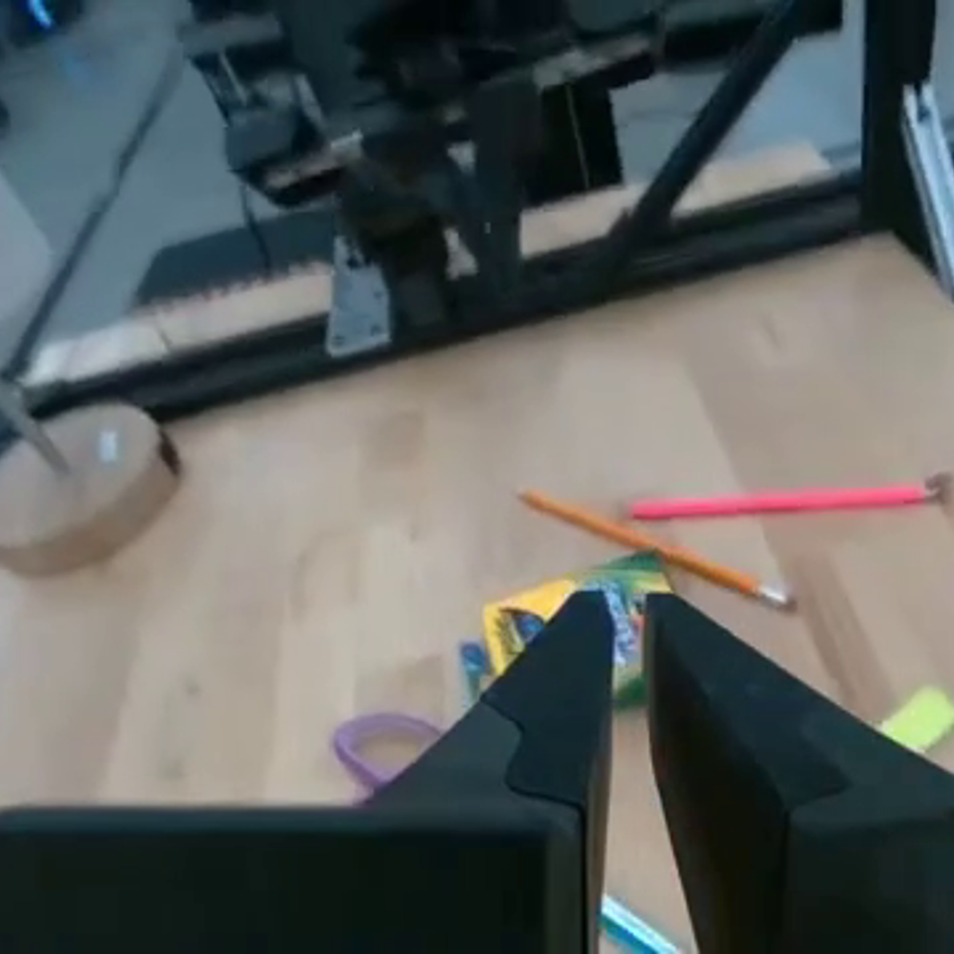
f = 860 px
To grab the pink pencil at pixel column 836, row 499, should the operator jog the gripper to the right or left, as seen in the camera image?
right

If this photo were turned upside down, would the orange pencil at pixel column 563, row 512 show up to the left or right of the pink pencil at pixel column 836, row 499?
right

